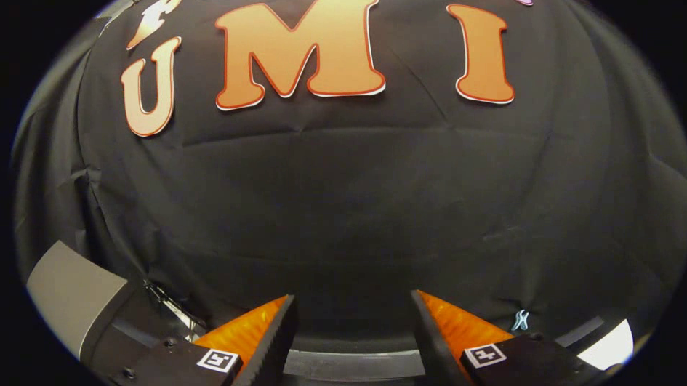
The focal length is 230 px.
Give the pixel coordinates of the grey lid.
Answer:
(73, 295)

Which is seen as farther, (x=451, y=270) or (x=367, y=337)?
(x=367, y=337)

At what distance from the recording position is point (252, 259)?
0.600 meters

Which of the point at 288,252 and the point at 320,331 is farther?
the point at 320,331

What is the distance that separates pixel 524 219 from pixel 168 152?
3.326 ft

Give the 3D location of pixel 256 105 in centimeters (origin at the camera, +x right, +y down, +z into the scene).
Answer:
(-18.5, -21.5, 44.1)

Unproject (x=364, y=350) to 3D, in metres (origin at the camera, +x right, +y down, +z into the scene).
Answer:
(0.081, 0.760, 0.764)

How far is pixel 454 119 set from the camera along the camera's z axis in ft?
1.425

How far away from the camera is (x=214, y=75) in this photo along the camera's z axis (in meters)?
0.411

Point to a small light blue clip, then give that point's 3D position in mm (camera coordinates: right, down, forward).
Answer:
(520, 321), at (852, 708, 697)

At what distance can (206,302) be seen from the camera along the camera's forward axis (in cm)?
74.7

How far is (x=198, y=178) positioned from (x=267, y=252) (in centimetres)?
28.9

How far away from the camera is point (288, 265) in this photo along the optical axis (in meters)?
0.595

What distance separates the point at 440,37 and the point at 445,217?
19.17 inches

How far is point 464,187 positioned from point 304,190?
363 mm

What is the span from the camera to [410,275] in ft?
1.925

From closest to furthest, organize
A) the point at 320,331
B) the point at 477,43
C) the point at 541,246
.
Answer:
1. the point at 477,43
2. the point at 541,246
3. the point at 320,331

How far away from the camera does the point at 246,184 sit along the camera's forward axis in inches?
20.21

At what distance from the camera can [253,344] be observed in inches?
3.23
